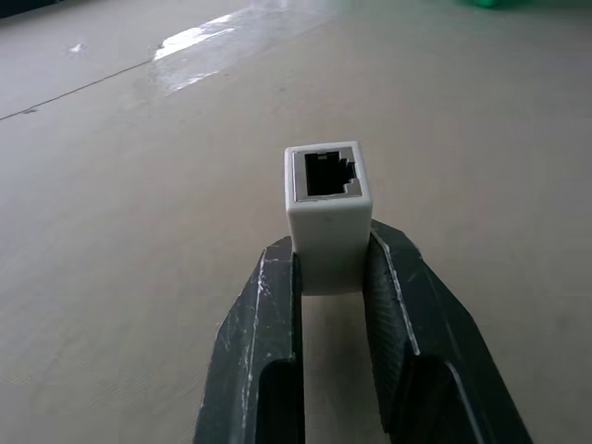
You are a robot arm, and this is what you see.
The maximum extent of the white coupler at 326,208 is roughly 4 centimeters.
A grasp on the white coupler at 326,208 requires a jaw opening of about 2 centimeters.
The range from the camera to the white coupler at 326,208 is 8 centimeters.
